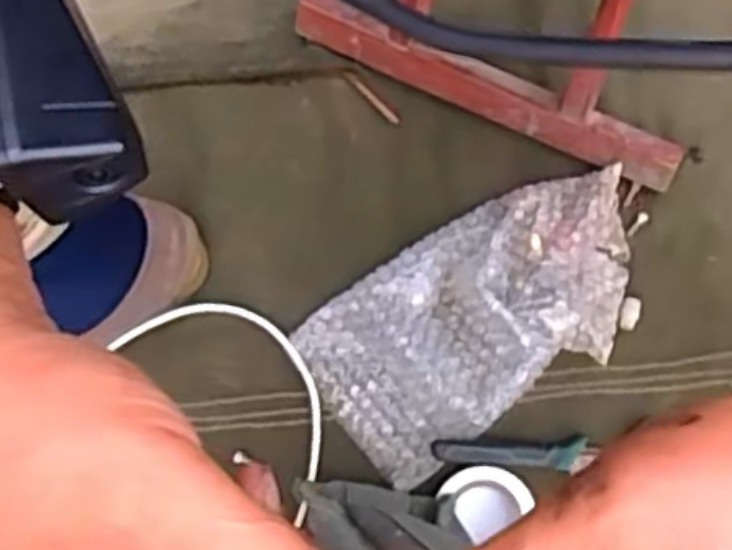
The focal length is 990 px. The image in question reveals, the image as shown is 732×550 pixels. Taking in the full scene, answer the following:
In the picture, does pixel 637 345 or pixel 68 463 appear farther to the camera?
pixel 637 345

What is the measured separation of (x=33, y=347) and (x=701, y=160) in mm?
618

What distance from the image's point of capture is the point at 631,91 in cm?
76.1

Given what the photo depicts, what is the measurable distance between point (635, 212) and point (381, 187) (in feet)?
0.638

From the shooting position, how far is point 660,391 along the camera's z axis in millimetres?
690

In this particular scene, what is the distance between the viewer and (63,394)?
216 mm

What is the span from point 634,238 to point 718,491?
1.803ft

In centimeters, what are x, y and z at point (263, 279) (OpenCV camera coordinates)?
(-7.4, 0.4, 74.9)

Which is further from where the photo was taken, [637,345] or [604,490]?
[637,345]

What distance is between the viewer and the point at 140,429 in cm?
21.7

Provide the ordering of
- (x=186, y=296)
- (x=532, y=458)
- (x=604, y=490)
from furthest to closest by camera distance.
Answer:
(x=186, y=296) → (x=532, y=458) → (x=604, y=490)

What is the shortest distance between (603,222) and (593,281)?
0.154 feet

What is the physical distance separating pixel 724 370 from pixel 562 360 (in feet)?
0.390

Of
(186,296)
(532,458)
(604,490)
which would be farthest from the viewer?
(186,296)

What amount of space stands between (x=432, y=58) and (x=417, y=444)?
0.289m

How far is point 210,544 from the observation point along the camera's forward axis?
209mm

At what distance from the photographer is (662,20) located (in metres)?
0.724

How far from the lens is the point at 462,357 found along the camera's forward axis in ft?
2.316

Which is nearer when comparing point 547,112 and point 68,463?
point 68,463

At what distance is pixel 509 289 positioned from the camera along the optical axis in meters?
0.691

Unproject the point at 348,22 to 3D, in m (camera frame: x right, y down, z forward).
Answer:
(-0.011, -0.189, 0.756)

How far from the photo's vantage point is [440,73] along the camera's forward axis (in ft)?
2.463

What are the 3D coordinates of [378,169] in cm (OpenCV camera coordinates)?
(1.1, -8.0, 76.3)
